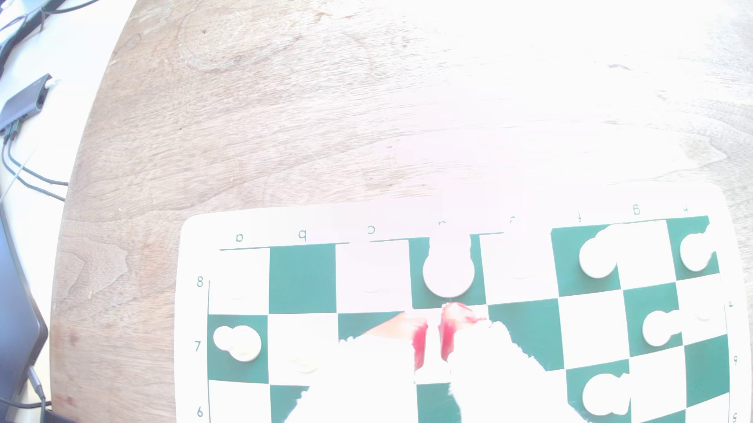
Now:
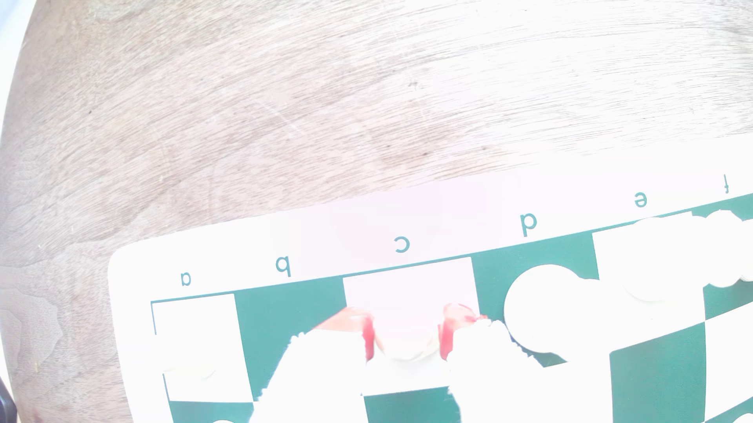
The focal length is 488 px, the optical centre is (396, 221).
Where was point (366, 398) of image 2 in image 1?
[337, 315]
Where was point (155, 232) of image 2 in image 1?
[222, 209]
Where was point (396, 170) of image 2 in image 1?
[374, 191]
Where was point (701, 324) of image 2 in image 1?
[555, 299]
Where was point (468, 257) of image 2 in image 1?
[406, 240]
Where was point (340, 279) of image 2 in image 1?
[334, 245]
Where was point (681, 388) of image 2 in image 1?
[539, 339]
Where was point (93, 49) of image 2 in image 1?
[184, 86]
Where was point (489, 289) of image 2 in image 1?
[416, 260]
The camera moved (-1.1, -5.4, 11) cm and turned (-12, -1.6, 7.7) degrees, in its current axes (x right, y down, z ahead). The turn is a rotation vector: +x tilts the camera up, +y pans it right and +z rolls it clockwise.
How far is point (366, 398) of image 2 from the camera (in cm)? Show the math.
Match in image 1: (337, 315)
Lens distortion: too large to triangulate
Depth ~ 13.7 cm
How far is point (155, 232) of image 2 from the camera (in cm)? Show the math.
Match in image 1: (222, 209)
Lens distortion: too large to triangulate
Depth ~ 15.7 cm
